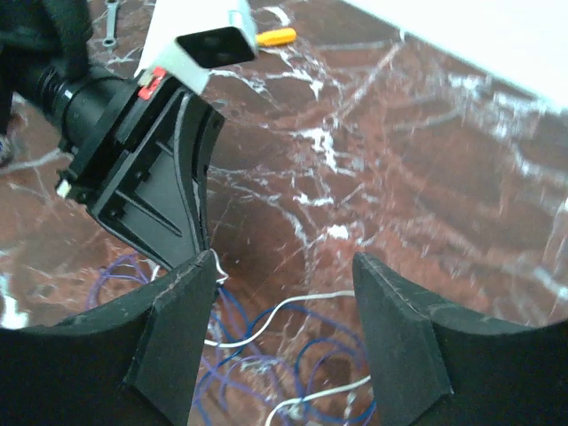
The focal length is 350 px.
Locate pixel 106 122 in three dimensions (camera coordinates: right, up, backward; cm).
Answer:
(-10.3, 5.3, -19.8)

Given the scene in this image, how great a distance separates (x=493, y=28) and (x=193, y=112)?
19.66 inches

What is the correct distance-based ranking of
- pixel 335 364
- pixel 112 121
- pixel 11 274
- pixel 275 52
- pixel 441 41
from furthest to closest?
1. pixel 441 41
2. pixel 275 52
3. pixel 11 274
4. pixel 335 364
5. pixel 112 121

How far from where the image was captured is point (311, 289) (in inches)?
12.11

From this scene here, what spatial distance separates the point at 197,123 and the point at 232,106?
0.758 ft

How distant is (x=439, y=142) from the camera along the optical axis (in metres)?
0.421

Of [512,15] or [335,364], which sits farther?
[512,15]

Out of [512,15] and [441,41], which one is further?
[441,41]

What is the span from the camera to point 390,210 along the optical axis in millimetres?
360

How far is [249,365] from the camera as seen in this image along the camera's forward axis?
27.0 cm

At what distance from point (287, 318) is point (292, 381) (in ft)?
0.160

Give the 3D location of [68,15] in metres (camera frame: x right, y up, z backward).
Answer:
(-0.120, 0.110, -0.190)

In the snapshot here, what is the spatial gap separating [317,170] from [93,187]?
233mm

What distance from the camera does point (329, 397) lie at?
26.0 centimetres

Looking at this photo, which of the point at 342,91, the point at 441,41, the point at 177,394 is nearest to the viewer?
the point at 177,394

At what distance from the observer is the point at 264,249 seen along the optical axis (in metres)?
0.327

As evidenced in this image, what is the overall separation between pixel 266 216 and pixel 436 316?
27.6cm

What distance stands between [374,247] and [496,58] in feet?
1.296

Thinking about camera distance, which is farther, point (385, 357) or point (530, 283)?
point (530, 283)

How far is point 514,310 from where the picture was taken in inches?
12.08

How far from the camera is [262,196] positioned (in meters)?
0.361

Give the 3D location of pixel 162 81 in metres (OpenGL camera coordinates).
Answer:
(-0.070, 0.076, -0.196)

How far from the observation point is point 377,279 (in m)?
0.114
